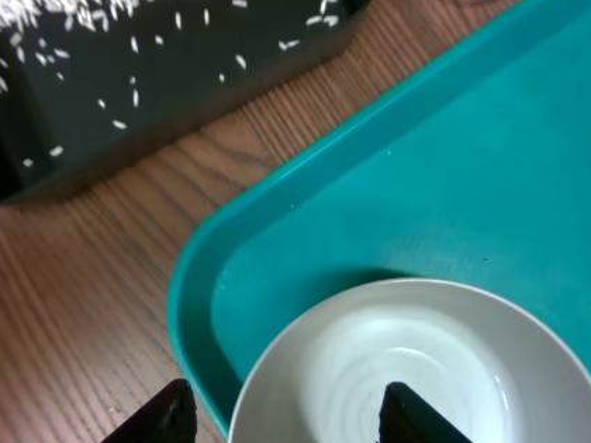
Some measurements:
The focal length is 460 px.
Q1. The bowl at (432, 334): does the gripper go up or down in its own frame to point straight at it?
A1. Down

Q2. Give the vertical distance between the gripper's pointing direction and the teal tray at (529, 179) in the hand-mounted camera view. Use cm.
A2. Up by 1.5 cm

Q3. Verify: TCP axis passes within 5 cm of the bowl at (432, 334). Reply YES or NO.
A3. NO

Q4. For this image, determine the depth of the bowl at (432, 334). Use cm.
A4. About 18.1 cm

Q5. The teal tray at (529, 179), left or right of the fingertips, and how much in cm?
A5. Right by 10.1 cm

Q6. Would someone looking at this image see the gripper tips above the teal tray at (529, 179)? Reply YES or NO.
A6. NO

